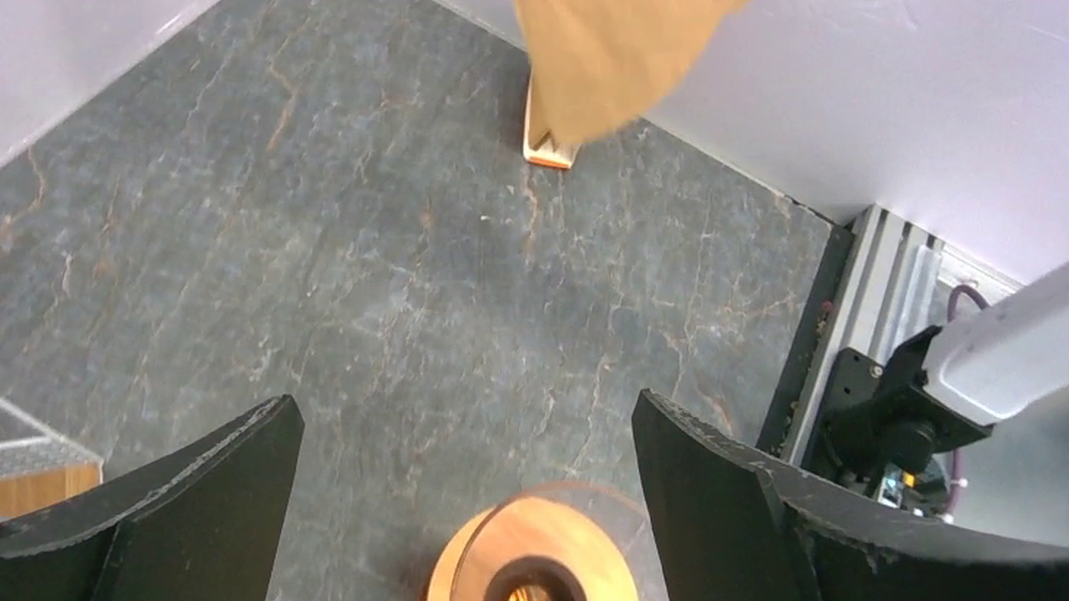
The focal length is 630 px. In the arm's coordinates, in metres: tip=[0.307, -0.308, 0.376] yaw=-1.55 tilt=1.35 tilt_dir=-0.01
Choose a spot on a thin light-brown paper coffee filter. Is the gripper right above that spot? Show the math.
Thin light-brown paper coffee filter: pixel (616, 31)
Going straight down, the gripper lands at: (399, 575)
Error right in the image ≈ 0.085 m
Error up in the image ≈ 0.233 m
Image right, in the arm's axes = (cos(yaw), sin(yaw)) = (cos(-1.55), sin(-1.55)) = (0.021, -1.000)
Image up, in the arm's axes = (-sin(yaw), cos(yaw)) = (1.000, 0.021)
Move = error right × image right + error up × image up = 0.085 × (0.021, -1.000) + 0.233 × (1.000, 0.021) = (0.235, -0.080) m
New position = tip + move = (0.307, -0.308) + (0.235, -0.080) = (0.542, -0.388) m
Length of the move = √(0.235² + (-0.080)²) = 0.248 m
Lined up (within 0.02 m)? 0.248 ≥ 0.02, so no
